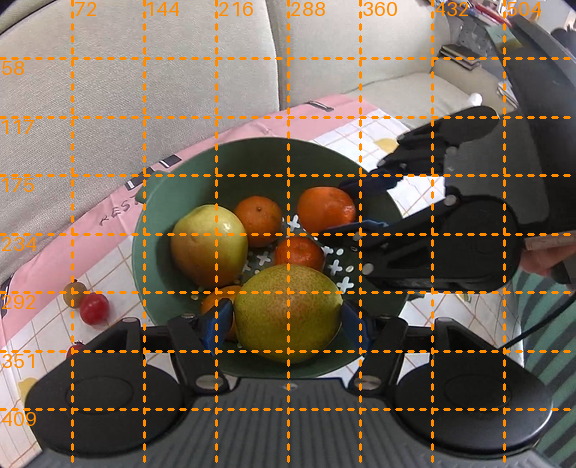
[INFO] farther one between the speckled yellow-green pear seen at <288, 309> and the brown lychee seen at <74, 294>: the brown lychee
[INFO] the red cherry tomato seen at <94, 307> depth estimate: 18.2 cm
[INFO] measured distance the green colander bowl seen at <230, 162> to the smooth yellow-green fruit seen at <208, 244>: 8.1 cm
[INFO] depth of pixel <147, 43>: 23.1 cm
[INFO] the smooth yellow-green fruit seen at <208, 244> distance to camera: 18.7 cm
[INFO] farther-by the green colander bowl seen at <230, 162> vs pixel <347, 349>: 8.0 cm
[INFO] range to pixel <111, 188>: 29.8 cm
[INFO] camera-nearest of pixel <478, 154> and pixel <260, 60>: pixel <478, 154>
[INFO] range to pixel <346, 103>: 43.6 cm
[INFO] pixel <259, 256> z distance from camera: 25.0 cm
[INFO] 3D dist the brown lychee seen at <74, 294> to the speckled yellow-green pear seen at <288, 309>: 20.8 cm
